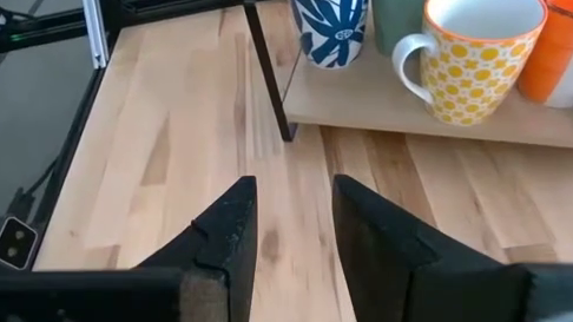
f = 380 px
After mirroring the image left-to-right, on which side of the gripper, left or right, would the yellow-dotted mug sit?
left
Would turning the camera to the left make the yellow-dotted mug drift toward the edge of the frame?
yes
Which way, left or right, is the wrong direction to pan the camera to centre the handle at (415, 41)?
left
